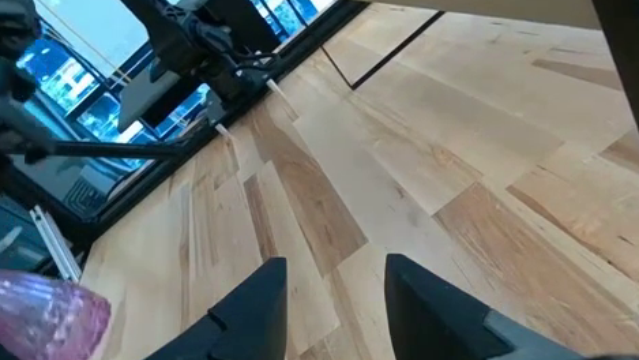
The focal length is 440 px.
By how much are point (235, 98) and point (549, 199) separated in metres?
0.558

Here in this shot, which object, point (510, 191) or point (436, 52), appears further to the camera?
point (436, 52)

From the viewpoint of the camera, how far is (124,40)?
3119 mm

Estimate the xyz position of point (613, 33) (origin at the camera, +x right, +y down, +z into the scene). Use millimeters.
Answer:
(66, -33, 104)

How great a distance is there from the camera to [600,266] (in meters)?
0.212

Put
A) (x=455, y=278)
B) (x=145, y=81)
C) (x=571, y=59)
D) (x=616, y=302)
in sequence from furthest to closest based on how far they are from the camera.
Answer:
(x=145, y=81)
(x=571, y=59)
(x=455, y=278)
(x=616, y=302)

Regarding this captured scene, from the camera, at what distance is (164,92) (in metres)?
1.035

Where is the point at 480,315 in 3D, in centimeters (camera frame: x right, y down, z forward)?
(2.6, 2.2, 7.3)

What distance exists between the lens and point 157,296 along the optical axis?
0.461 meters

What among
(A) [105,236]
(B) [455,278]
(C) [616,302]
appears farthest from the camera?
(A) [105,236]

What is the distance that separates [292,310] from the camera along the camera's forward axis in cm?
31.9

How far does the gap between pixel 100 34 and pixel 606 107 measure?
3435 mm

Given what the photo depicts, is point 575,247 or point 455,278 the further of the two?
point 455,278

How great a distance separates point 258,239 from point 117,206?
1.425ft

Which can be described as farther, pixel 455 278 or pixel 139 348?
pixel 139 348

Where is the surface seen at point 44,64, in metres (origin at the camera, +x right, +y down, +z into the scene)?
(-2.043, -0.854, 3.187)

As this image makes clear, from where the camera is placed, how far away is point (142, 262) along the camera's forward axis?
553 millimetres

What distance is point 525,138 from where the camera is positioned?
30.1cm

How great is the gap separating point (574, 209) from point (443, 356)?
206 mm

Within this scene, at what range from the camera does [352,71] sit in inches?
22.02

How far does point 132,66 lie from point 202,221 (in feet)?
10.131

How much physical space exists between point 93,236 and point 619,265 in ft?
2.489

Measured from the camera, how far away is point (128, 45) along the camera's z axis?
10.307ft
